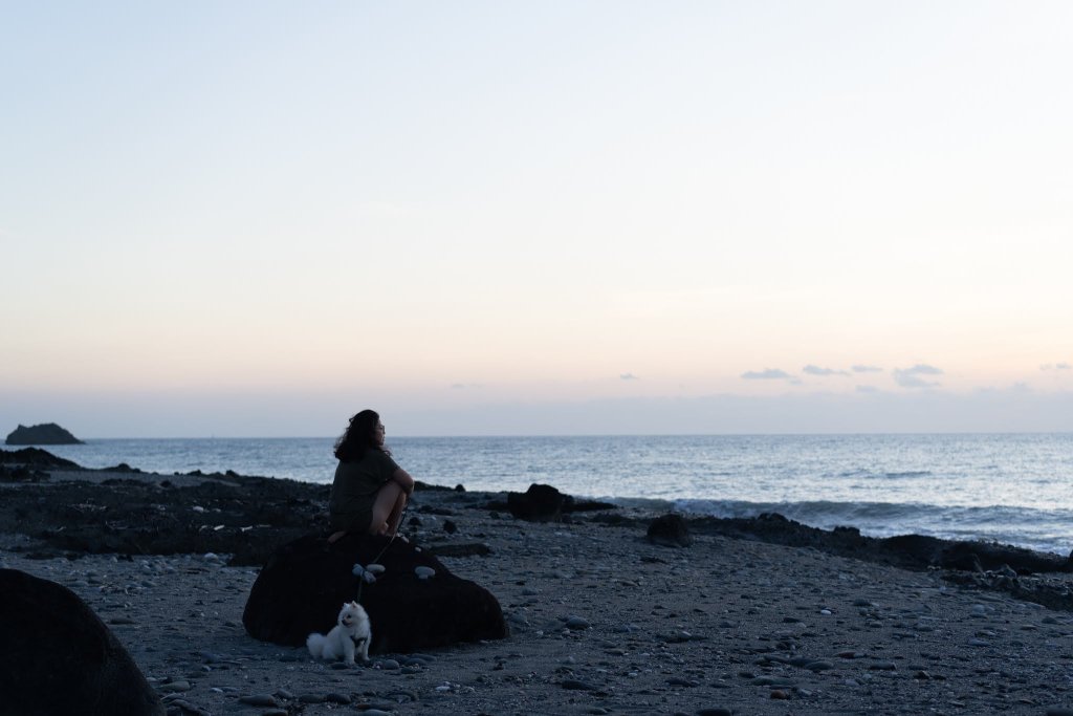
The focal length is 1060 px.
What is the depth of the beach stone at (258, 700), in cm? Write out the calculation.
Opposite edges: (238, 700), (277, 700)
Physical span ≈ 25.2 cm
Span in the image = 277 − 238 = 39 px
Depth = focal length × physical span / span in the image = 1060 × 25.2 / 39 = 684.9 cm
